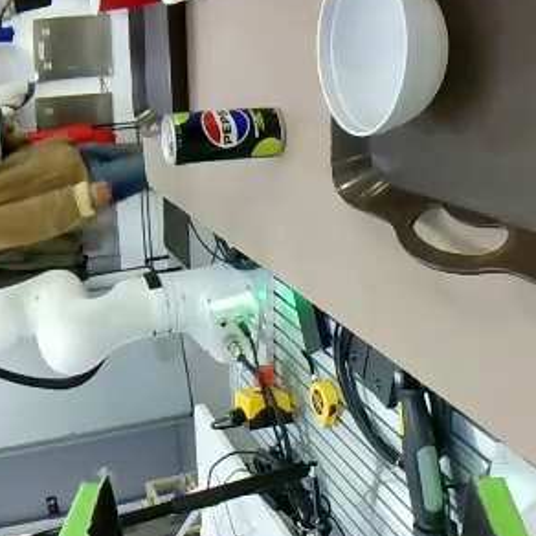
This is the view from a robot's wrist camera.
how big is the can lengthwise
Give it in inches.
4.8 inches
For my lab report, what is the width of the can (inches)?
1.9 inches
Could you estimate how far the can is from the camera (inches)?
24.3 inches
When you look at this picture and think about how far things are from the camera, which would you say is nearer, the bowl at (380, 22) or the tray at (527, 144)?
The tray
